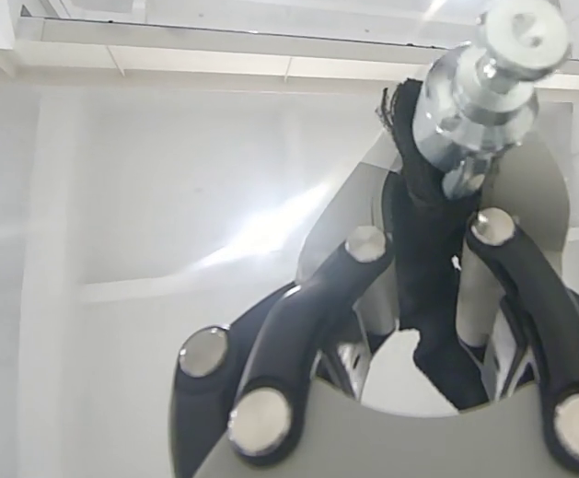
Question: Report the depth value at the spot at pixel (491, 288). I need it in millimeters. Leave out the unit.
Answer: 86

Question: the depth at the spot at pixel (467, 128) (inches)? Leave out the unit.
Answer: 3

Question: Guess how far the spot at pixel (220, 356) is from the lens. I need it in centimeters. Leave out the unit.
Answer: 8

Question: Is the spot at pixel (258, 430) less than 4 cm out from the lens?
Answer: No

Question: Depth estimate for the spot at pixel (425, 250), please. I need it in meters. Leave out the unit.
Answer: 0.11

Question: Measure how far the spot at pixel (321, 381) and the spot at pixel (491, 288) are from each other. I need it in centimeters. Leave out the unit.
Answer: 4

